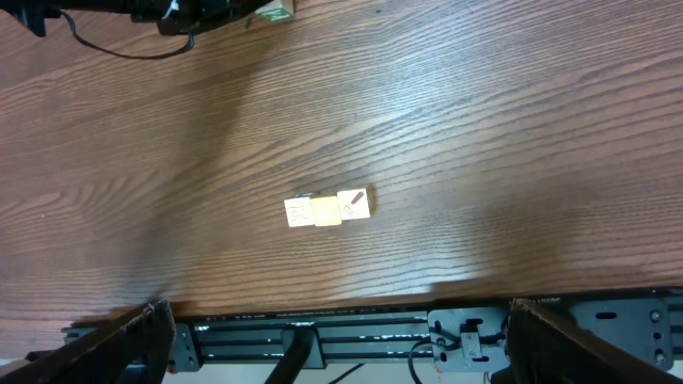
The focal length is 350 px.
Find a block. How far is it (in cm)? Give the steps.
Location: (323, 204)
Opposite edges: (323, 198), (328, 225)
Apparent span = √((328 - 323)² + (225 - 198)²) = 27 px
Actual span ≈ 2.9 cm
Distance = focal length × actual span / apparent span = 350 × 2.9 / 27 = 37.6 cm
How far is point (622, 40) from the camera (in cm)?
28.9
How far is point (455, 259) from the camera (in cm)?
36.0
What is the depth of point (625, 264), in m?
0.316
